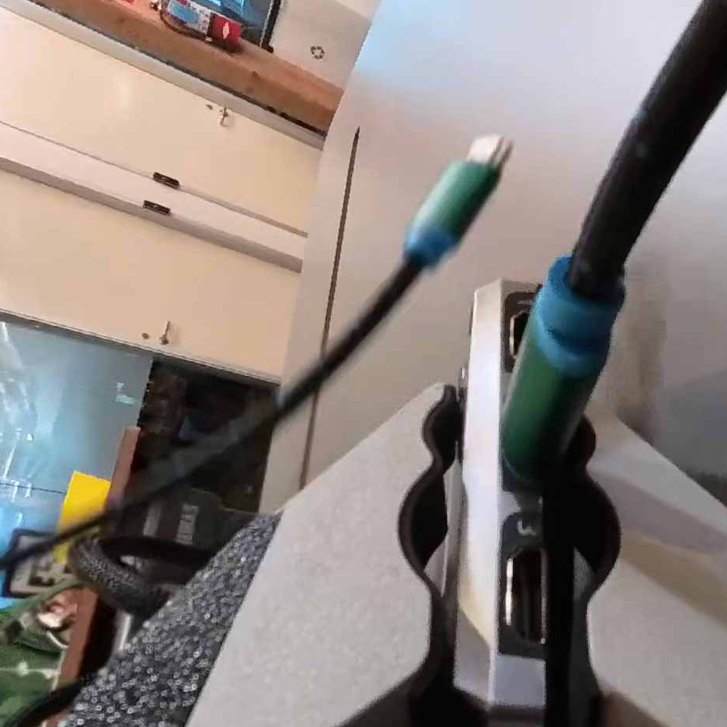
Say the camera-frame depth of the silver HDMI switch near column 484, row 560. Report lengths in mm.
~88 mm
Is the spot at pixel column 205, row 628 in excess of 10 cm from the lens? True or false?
False
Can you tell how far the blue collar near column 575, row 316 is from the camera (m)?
~0.07 m
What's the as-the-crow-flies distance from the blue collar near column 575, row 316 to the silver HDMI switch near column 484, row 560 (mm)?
~39 mm
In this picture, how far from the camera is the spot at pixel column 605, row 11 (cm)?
~21 cm
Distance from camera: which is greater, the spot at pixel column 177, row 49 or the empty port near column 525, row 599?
The spot at pixel column 177, row 49
